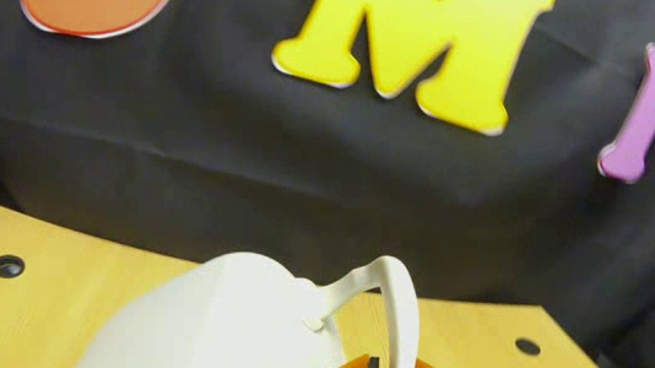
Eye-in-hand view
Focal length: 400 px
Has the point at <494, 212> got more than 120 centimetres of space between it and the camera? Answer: No
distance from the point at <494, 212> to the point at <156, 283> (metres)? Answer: ~0.508 metres
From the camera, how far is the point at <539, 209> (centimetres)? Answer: Looks like 55.1 centimetres.
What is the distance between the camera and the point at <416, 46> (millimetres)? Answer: 455 millimetres or so.
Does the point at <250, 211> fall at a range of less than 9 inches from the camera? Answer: No
